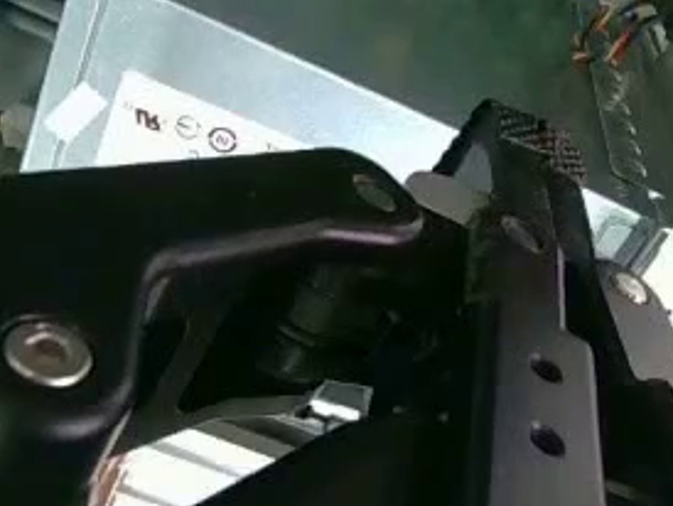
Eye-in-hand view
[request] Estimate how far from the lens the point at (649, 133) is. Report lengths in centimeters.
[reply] 24.9 cm
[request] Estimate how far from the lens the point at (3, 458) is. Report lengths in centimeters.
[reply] 6.9 cm
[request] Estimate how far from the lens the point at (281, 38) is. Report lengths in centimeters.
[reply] 21.6 cm
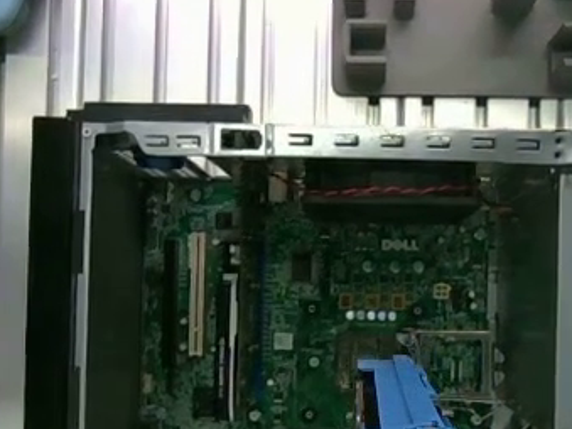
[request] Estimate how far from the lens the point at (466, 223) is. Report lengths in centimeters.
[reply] 46.6 cm
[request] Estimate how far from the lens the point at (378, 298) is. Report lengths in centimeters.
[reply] 46.7 cm
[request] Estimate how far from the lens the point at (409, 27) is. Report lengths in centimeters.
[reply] 50.1 cm
